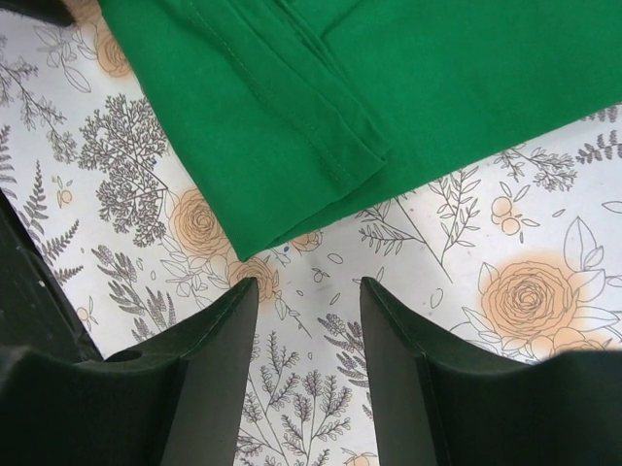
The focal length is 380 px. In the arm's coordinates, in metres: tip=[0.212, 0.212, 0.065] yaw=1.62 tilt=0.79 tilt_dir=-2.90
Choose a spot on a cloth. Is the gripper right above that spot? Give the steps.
Cloth: at (305, 111)
Going straight down, the gripper lands at: (328, 263)
Gap right in the image: about -0.008 m
Gap up in the image: about 0.075 m
Image right, in the arm's axes = (cos(yaw), sin(yaw)) = (cos(1.62), sin(1.62)) = (-0.049, 0.999)
Image up, in the arm's axes = (-sin(yaw), cos(yaw)) = (-0.999, -0.049)
Move = gap right * image right + gap up * image up = -0.008 * (-0.049, 0.999) + 0.075 * (-0.999, -0.049) = (-0.075, -0.012) m
New position = tip + move = (0.212, 0.212) + (-0.075, -0.012) = (0.137, 0.200) m
Length of the move = sqrt((-0.075)^2 + (-0.012)^2) = 0.076 m
Lined up (within 0.02 m)? 0.076 >= 0.02, so no
